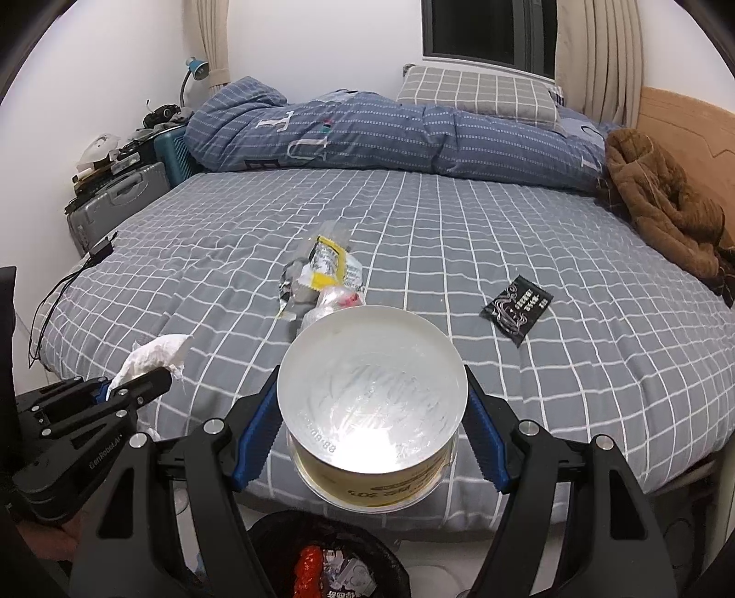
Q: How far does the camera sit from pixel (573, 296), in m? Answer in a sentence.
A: Relative to the camera, pixel (573, 296) sits at a depth of 0.334 meters.
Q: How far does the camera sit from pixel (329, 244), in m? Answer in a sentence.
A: Relative to the camera, pixel (329, 244) sits at a depth of 0.343 meters.
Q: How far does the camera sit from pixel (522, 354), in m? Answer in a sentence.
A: Relative to the camera, pixel (522, 354) sits at a depth of 0.267 meters.
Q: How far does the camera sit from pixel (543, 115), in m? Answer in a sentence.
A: Relative to the camera, pixel (543, 115) sits at a depth of 0.680 meters.
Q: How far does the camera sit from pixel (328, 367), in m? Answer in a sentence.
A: Relative to the camera, pixel (328, 367) sits at a depth of 0.093 meters.
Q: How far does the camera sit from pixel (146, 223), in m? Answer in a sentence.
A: Relative to the camera, pixel (146, 223) sits at a depth of 0.597 meters.
